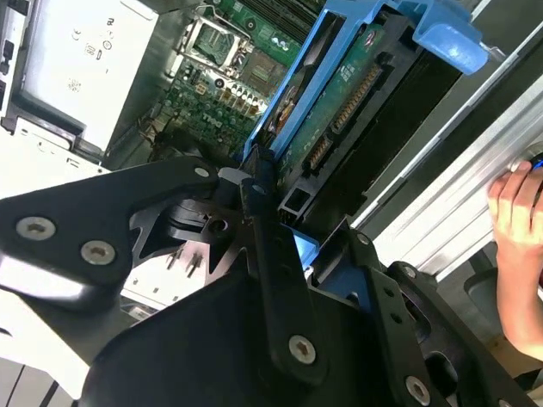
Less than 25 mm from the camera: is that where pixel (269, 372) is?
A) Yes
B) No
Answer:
B) No
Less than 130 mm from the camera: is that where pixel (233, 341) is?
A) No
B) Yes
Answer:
B) Yes
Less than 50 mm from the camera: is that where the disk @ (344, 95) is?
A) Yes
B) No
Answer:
B) No
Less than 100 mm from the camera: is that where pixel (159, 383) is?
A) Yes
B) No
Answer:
A) Yes
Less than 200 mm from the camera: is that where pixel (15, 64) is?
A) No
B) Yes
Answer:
A) No
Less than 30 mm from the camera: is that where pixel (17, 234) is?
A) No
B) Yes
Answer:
A) No
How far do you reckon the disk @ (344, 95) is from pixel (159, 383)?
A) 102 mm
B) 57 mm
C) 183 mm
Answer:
A) 102 mm
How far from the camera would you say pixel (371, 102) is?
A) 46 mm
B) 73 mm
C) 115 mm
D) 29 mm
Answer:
C) 115 mm
